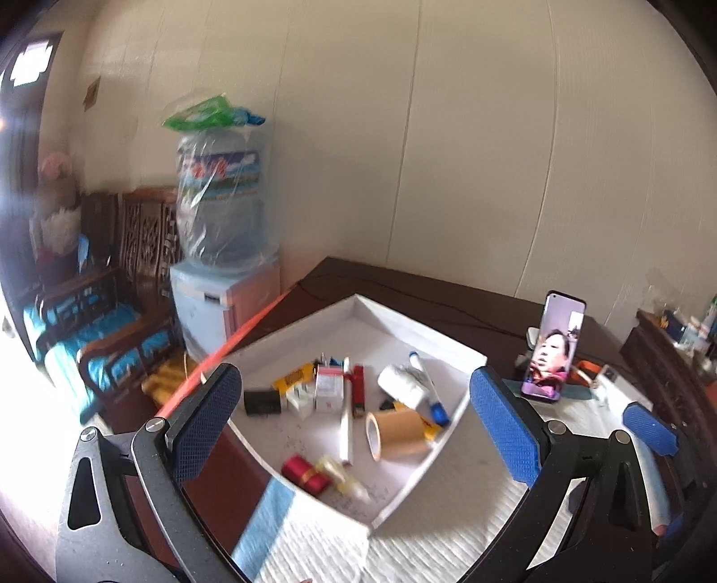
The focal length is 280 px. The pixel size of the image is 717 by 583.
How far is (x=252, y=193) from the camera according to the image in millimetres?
628

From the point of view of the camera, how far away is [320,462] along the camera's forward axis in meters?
0.22

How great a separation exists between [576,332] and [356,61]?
31.20 inches

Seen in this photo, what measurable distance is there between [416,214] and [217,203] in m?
0.50

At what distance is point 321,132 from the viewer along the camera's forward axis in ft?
2.18

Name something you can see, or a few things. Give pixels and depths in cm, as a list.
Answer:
- phone [549,352]: 32.1 cm
- tray [427,337]: 42.2 cm
- table [471,310]: 58.0 cm
- tape roll [395,433]: 23.8 cm

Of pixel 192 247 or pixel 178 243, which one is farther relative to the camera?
pixel 178 243

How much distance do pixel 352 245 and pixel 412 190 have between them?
0.23 meters

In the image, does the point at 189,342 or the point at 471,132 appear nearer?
the point at 471,132

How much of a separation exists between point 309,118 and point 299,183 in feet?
0.64

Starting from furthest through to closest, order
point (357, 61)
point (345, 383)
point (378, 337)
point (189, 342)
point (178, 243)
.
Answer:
1. point (178, 243)
2. point (189, 342)
3. point (357, 61)
4. point (378, 337)
5. point (345, 383)

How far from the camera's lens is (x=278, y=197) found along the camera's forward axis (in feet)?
2.54

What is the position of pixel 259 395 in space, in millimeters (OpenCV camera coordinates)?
(-105, 112, 279)

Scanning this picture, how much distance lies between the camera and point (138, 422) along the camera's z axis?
0.58 meters

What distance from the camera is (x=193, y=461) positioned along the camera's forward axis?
63 mm

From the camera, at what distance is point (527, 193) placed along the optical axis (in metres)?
0.58

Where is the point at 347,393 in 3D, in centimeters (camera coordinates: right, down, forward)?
(-0.9, 12.0, 32.0)

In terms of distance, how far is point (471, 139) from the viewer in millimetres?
570
